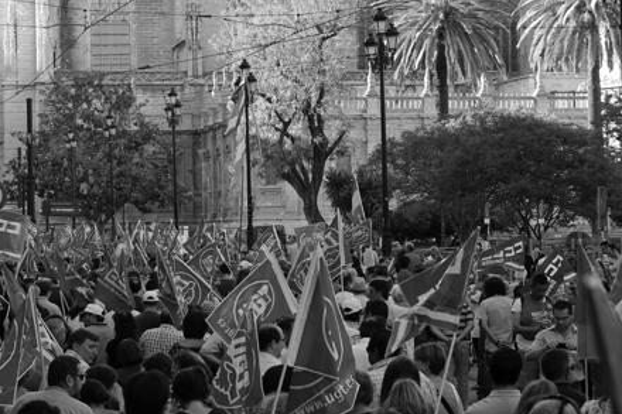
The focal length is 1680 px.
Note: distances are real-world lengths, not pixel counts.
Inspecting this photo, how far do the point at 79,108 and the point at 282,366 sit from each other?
62.7m

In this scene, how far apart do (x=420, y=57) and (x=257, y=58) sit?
7.07 m

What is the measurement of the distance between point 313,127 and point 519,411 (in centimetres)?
5521

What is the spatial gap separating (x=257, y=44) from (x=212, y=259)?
41939 mm

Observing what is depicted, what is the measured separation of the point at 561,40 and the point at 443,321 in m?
45.0

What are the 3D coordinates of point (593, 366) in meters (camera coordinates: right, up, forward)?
(1.67, -0.95, 9.99)

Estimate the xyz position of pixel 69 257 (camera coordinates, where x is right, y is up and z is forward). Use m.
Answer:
(-4.50, -0.95, 31.33)

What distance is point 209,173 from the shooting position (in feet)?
252

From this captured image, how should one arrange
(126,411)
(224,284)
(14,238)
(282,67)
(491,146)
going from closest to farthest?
(126,411), (224,284), (14,238), (491,146), (282,67)

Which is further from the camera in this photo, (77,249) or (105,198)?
(105,198)

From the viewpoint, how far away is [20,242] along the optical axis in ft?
71.4

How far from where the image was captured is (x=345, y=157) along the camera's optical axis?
67.6 metres

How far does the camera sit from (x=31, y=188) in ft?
141

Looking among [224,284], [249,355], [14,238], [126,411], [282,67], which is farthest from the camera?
[282,67]

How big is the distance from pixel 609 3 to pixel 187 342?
136ft

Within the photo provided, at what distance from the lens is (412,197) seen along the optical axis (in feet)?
192

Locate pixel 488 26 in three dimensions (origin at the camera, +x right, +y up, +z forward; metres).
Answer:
(6.47, 6.60, 61.33)

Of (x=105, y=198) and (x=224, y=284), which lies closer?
(x=224, y=284)

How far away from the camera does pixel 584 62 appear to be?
180 ft

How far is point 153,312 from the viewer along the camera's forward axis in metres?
13.8

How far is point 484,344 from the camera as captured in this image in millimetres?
15713

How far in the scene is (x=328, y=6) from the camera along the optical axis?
223 ft

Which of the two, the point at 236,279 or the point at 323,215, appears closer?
the point at 236,279
